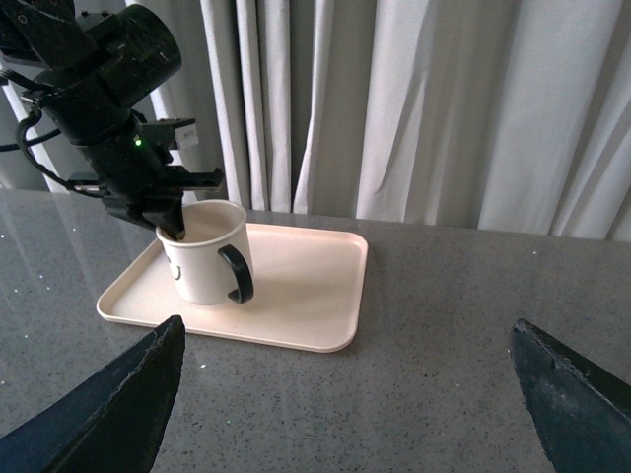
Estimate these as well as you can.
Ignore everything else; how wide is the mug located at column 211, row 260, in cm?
8.3 centimeters.
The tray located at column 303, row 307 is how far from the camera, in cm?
46.2 centimeters.
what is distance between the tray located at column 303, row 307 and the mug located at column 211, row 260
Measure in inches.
5.1 inches.
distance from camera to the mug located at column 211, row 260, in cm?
38.8 centimeters.
